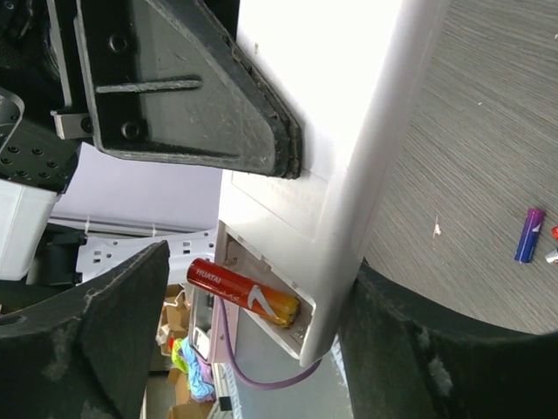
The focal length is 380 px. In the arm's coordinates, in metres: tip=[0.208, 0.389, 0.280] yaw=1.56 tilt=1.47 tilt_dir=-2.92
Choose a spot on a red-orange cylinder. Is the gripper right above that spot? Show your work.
Red-orange cylinder: pixel (256, 297)
Going straight down, the gripper lands at: (247, 253)
Gap right in the picture ≈ 0.016 m
Gap up in the picture ≈ -0.021 m
Picture right, in the arm's axes = (cos(yaw), sin(yaw)) = (cos(1.56), sin(1.56)) = (0.011, 1.000)
Picture up, in the arm's axes = (-sin(yaw), cos(yaw)) = (-1.000, 0.011)
Move = gap right * picture right + gap up * picture up = 0.016 * (0.011, 1.000) + (-0.021) * (-1.000, 0.011) = (0.021, 0.016) m
New position = tip + move = (0.208, 0.389) + (0.021, 0.016) = (0.229, 0.405) m
Distance to move = sqrt(0.021^2 + 0.016^2) = 0.026 m
Lined up (within 0.02 m)? 0.026 >= 0.02, so no
